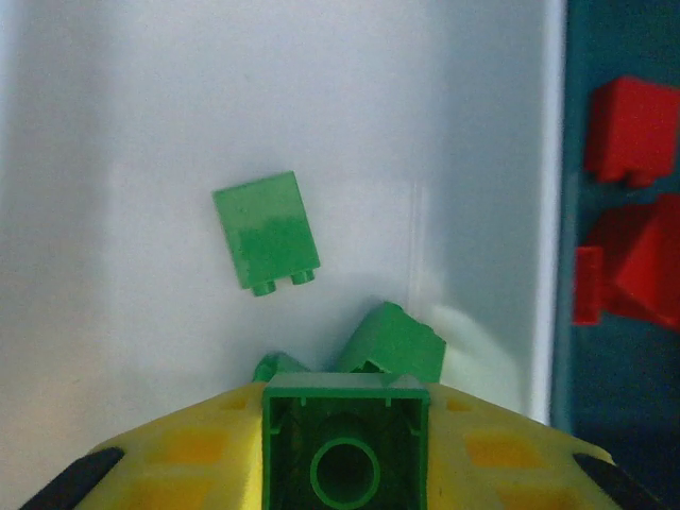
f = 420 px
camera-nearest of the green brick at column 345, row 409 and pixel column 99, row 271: the green brick at column 345, row 409
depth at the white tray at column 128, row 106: 16.2 cm
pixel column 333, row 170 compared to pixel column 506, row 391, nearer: pixel column 506, row 391
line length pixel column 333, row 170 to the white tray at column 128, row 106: 8.5 cm
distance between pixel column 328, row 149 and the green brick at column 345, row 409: 11.8 cm
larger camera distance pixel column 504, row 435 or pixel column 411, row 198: pixel column 411, row 198
